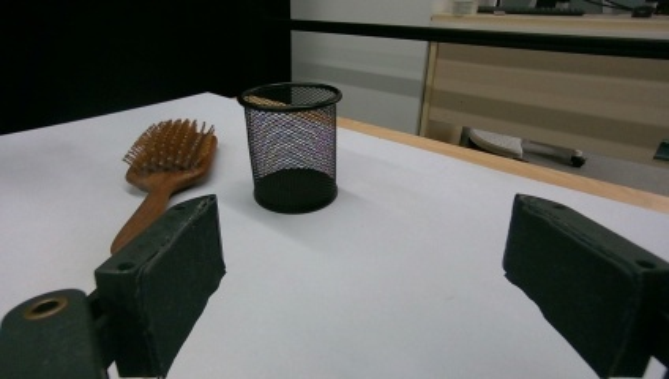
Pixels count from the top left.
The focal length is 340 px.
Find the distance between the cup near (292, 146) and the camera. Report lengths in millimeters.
Around 285 millimeters.
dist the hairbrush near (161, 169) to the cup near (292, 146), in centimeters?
Around 15.4 centimeters.
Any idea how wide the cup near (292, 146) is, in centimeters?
Around 7.8 centimeters.
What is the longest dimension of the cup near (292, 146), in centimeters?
Around 12.6 centimeters.
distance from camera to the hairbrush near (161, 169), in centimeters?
Around 34.6 centimeters.
